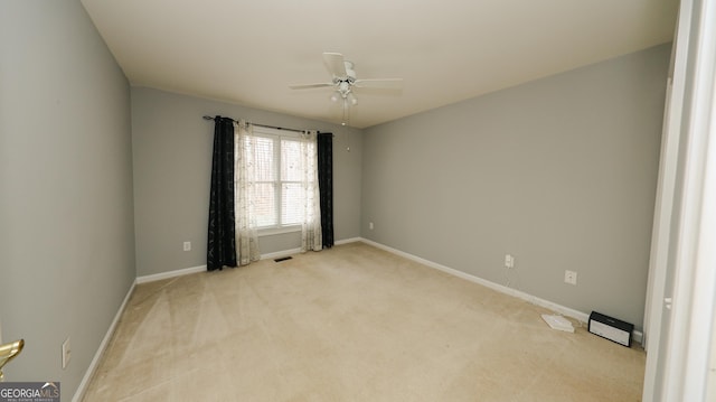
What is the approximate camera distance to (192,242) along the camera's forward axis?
3.38 meters

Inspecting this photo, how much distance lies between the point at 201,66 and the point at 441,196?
322 cm

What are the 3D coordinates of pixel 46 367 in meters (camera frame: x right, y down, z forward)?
(-1.44, 0.77, 1.16)

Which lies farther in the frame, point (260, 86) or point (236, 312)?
point (260, 86)

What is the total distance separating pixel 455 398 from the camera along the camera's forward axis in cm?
149

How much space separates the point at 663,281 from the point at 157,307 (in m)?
3.65

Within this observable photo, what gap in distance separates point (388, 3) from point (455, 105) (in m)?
2.09

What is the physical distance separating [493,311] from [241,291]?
2.71m

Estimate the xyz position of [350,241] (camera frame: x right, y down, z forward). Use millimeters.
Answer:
(-147, 812, 5031)

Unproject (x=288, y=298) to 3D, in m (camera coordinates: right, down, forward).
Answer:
(-0.76, 1.06, 2.71)

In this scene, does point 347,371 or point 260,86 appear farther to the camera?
point 260,86

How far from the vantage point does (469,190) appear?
3236mm

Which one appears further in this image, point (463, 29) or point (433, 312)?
point (433, 312)

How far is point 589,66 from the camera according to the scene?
226cm

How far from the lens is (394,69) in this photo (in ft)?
8.07

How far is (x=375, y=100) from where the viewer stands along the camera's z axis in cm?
331

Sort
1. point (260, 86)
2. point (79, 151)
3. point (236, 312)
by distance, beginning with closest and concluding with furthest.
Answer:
point (79, 151)
point (236, 312)
point (260, 86)

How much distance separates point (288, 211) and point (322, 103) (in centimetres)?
184

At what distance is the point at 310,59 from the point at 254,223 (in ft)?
8.11

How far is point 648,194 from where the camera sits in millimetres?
2006

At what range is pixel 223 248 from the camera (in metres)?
3.50

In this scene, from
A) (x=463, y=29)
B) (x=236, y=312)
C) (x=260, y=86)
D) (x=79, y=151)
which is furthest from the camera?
(x=260, y=86)

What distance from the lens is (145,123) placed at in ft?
9.80
